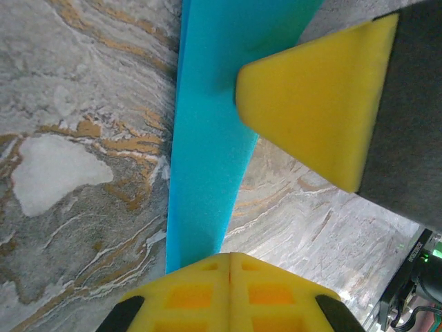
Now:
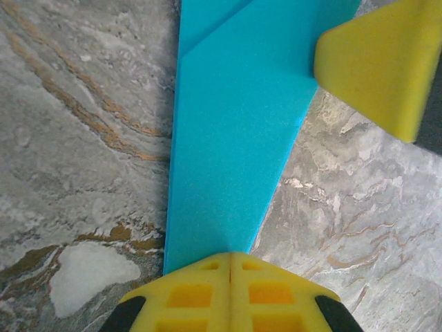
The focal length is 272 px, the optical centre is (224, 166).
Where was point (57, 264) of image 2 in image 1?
[18, 156]
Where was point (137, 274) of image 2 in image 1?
[110, 176]
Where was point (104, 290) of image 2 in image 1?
[75, 191]
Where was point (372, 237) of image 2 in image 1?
hidden
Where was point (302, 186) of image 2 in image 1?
hidden
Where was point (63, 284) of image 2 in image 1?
[27, 180]
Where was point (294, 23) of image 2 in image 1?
out of view
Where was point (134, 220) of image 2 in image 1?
[103, 117]
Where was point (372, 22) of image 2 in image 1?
moved
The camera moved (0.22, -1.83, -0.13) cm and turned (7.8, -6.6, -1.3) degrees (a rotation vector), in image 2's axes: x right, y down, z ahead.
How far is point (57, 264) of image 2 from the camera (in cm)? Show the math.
Match in image 1: (18, 156)
Lens distortion: small
Corrected for the turn = (18, 156) rotated by (-7.8, 6.6, 1.3) degrees = (63, 189)
Shift in y = 189 − 264 = -75 px
Pixels from centre = 189 − 166 = 23 px
Depth = (focal length × move down − pixels from centre × move ahead) ÷ shift = (272 × (-1.83) − 23 × (-0.13)) ÷ (-75) = (-497.76 − (-2.99)) ÷ (-75) = -494.77 ÷ (-75) = 6.6 cm
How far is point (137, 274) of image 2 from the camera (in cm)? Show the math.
Match in image 1: (110, 176)
Lens distortion: small
Corrected for the turn = (110, 176) rotated by (-7.8, 6.6, 1.3) degrees = (143, 210)
Shift in y = 210 − 274 = -64 px
Pixels from centre = 210 − 166 = 44 px
Depth = (focal length × move down − pixels from centre × move ahead) ÷ shift = (272 × (-1.83) − 44 × (-0.13)) ÷ (-64) = (-497.76 − (-5.72)) ÷ (-64) = -492.04 ÷ (-64) = 7.7 cm
